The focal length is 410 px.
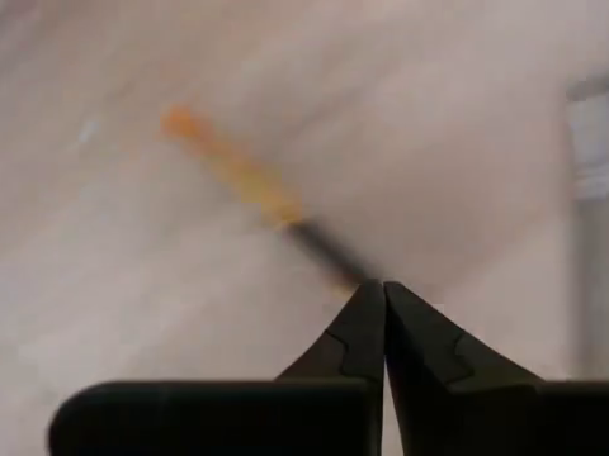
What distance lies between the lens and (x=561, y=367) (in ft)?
0.455

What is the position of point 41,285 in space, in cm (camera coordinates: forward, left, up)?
(12.4, 7.5, -1.7)

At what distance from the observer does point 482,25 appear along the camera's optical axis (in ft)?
0.356

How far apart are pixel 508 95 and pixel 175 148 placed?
9.5 cm

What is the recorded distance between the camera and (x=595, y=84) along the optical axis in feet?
0.371

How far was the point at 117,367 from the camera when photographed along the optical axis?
0.432 feet

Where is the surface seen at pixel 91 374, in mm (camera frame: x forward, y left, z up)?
(132, 65, -45)

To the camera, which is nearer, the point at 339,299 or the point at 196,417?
the point at 196,417

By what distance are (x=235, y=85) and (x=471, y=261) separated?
0.088 metres

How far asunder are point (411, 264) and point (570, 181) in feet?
0.184

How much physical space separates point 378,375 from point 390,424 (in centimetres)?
9.2

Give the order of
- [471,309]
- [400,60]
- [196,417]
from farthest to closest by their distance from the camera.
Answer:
[471,309]
[400,60]
[196,417]

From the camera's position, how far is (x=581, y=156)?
11.8cm

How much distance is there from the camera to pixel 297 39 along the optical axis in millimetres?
109

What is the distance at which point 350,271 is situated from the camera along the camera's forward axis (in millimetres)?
126

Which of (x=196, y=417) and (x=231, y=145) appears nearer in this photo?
(x=196, y=417)

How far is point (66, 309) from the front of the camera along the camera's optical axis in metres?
0.126

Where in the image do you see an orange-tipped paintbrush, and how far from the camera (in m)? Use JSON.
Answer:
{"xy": [241, 190], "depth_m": 0.118}
